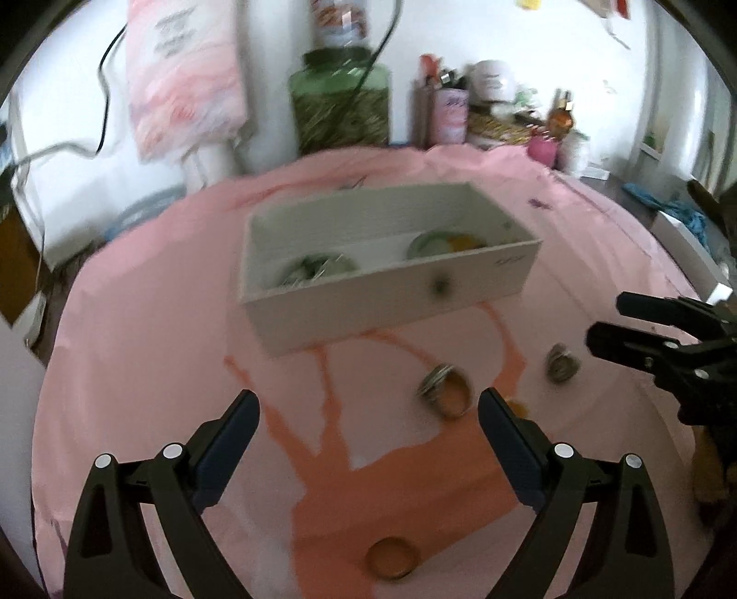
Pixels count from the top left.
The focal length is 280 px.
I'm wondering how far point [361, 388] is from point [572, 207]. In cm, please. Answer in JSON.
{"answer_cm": 37.0}

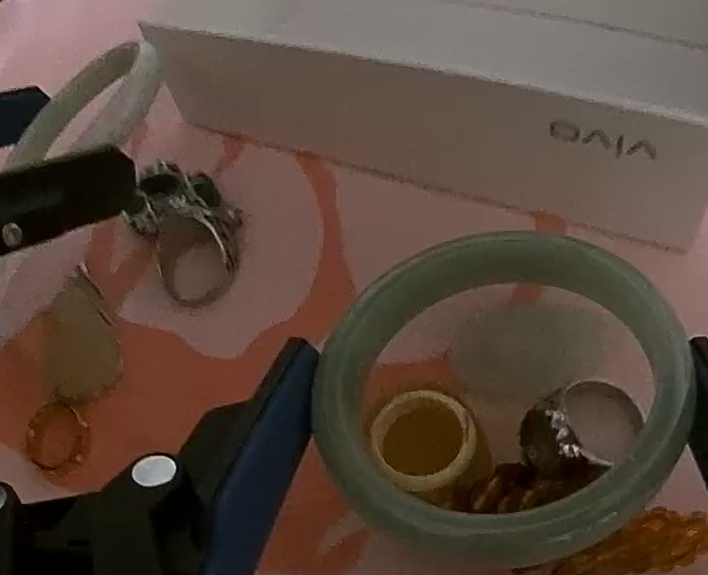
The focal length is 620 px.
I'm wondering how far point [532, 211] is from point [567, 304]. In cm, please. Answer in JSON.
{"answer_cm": 3.1}

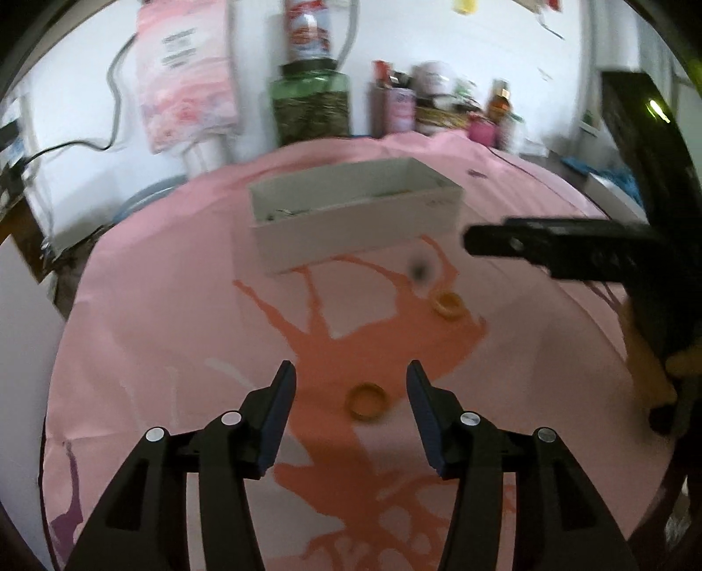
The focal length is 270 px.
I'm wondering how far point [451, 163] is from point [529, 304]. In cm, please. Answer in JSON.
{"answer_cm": 29.7}

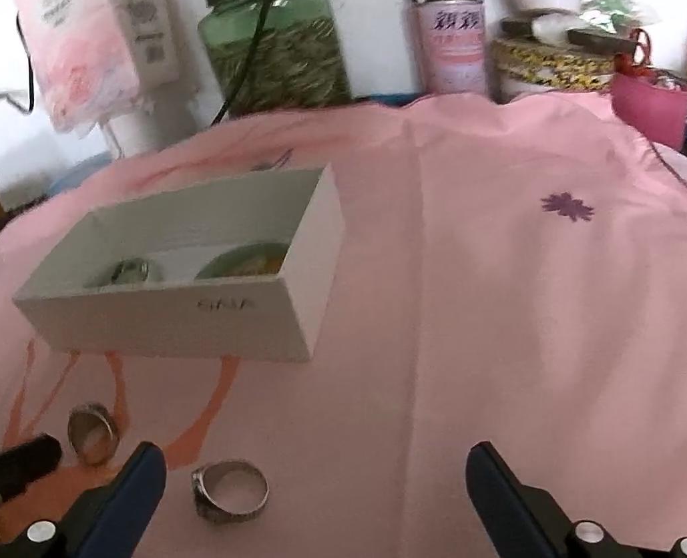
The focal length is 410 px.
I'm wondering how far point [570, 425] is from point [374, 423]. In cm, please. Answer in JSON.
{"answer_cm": 7.4}

